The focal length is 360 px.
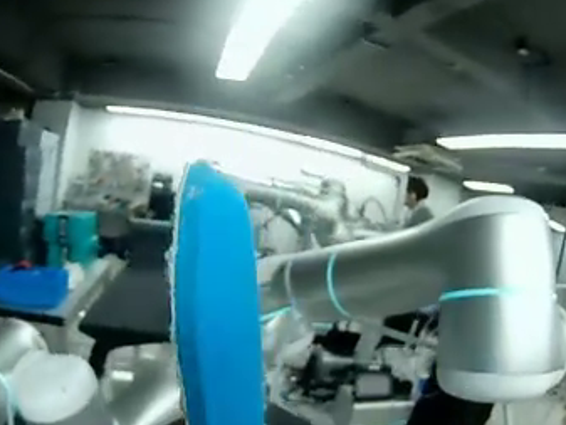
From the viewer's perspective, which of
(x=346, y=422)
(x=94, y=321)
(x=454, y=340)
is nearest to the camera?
(x=454, y=340)

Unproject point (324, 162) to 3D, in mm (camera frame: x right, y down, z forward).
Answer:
(658, -793, 5511)

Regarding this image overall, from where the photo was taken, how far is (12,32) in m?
3.128

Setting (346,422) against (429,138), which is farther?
(429,138)

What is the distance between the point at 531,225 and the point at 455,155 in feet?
18.730

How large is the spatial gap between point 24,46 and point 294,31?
3589 mm

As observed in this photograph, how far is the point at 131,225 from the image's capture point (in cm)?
226.2

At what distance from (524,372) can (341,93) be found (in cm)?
503.2

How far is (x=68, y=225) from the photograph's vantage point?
5.712ft

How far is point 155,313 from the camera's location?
1378 millimetres

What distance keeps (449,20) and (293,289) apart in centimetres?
332.8

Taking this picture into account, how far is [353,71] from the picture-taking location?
4.032 meters

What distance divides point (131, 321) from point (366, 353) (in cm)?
155.7

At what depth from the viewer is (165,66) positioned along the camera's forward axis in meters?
4.724

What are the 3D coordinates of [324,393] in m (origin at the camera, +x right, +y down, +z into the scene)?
(0.296, 1.146, 2.066)

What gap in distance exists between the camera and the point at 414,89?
408.1 cm

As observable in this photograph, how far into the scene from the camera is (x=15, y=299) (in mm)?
1149

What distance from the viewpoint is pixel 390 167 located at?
18.569ft

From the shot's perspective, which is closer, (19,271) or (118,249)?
(19,271)

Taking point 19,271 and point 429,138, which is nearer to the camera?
point 19,271

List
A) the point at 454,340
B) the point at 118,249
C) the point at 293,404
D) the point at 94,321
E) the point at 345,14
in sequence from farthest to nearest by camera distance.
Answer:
the point at 345,14, the point at 118,249, the point at 293,404, the point at 94,321, the point at 454,340

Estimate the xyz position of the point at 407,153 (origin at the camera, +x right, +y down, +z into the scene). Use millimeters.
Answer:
(1971, -981, 5393)

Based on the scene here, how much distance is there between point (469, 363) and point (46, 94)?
6.052 metres
